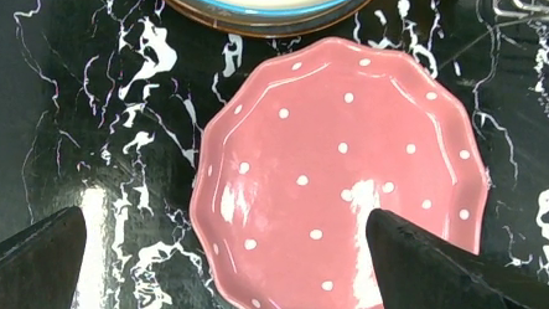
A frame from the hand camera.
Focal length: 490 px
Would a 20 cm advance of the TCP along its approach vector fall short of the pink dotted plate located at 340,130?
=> no
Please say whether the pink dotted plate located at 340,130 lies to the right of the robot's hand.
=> yes
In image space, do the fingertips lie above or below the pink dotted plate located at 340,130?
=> below
